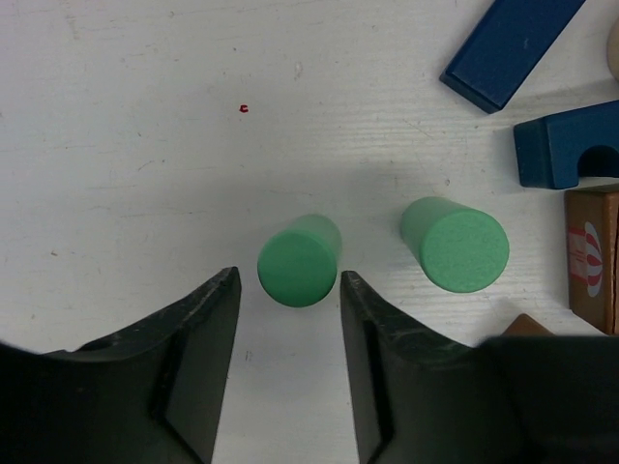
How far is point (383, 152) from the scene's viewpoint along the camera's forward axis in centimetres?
18.4

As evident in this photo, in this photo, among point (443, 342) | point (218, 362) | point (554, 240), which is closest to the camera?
point (443, 342)

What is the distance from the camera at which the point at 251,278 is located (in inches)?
7.98

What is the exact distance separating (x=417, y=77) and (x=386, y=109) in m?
0.02

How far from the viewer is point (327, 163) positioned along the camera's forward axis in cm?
18.8

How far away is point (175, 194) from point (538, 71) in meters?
0.18

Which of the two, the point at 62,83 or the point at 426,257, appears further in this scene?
the point at 62,83

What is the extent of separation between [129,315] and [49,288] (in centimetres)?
5.2

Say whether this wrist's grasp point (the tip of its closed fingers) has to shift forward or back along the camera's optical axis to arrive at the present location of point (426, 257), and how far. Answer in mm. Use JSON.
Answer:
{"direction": "back", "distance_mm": 19}

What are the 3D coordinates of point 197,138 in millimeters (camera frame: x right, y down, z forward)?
(-54, -50, 195)

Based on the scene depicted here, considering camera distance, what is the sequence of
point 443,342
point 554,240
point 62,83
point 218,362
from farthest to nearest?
point 62,83, point 554,240, point 218,362, point 443,342

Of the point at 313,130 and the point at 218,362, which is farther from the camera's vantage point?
the point at 313,130

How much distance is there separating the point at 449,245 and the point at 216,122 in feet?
0.42

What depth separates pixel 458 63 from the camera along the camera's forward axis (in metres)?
0.16

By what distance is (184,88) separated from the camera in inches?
7.54

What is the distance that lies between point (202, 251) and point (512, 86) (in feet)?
0.54

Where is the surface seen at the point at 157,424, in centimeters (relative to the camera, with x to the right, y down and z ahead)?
(-2.7, 3.5, 6.9)

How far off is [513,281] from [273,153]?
5.30 inches

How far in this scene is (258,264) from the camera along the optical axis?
14.0 cm

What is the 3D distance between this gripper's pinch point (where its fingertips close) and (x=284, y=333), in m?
0.07

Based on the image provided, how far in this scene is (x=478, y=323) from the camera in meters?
0.19

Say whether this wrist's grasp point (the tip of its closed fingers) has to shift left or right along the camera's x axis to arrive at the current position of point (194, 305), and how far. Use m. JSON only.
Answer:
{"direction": "left", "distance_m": 0.024}

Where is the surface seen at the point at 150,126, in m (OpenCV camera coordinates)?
(-0.079, -0.057, 0.197)

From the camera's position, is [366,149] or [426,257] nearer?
[426,257]

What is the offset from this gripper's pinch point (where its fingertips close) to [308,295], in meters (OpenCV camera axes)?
(0.007, 0.005, -0.013)

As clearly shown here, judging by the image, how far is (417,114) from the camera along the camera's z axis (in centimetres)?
17.9

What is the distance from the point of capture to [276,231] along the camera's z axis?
197mm
